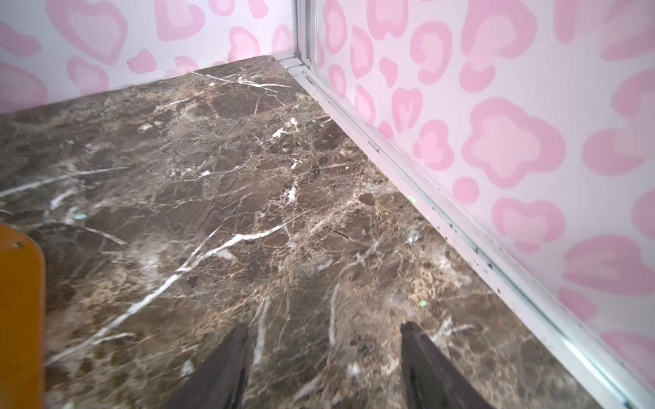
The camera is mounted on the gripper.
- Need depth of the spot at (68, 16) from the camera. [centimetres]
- Roughly 28.0 centimetres.
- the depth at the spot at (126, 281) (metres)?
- Approximately 0.183 metres.
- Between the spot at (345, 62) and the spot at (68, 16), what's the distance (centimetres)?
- That's roughly 36.6 centimetres.
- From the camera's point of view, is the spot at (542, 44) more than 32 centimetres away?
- No.
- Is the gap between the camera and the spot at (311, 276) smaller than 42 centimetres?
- Yes.
